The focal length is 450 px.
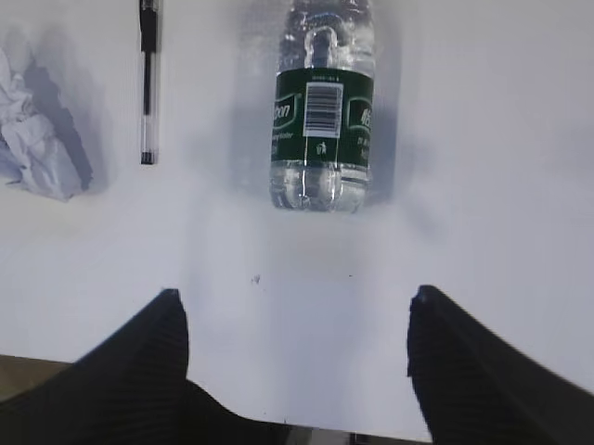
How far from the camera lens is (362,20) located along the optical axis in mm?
264

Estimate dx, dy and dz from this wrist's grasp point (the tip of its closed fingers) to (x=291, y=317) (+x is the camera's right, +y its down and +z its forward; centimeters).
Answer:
(-0.4, 5.2, 19.3)

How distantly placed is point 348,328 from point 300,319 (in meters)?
0.033

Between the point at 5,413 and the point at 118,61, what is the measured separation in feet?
1.052

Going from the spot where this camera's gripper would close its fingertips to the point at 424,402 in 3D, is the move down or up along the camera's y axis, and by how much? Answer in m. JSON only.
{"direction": "down", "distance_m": 0.021}

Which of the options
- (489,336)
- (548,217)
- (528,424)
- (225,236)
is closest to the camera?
(528,424)

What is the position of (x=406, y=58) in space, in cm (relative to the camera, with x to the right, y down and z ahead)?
(7.1, -9.7, 30.5)

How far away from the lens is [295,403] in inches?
12.32

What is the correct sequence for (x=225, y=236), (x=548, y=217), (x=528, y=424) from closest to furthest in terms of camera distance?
(x=528, y=424) → (x=548, y=217) → (x=225, y=236)

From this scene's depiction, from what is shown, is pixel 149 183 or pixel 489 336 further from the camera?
pixel 149 183

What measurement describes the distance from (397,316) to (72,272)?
9.45 inches

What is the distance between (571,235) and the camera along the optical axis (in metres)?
0.284

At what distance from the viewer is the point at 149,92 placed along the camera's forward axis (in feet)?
1.098

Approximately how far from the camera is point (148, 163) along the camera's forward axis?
330 mm

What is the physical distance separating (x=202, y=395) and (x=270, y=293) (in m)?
0.088

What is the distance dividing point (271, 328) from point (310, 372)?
39 millimetres

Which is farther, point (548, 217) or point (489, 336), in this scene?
point (548, 217)

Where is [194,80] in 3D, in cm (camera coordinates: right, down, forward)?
(-7.6, -9.1, 33.1)

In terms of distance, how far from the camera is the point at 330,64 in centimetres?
25.6

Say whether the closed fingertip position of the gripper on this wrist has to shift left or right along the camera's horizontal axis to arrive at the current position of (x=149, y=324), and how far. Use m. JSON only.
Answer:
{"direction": "left", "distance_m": 0.030}

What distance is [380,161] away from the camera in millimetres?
306

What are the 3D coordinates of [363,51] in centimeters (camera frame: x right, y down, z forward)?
(3.7, -8.9, 26.3)

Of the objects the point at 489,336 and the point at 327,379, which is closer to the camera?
the point at 489,336

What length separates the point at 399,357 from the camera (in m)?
0.301

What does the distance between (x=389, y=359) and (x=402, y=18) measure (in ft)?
0.745

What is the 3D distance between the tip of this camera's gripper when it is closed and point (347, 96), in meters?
0.164

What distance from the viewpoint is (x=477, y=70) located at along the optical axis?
0.972 feet
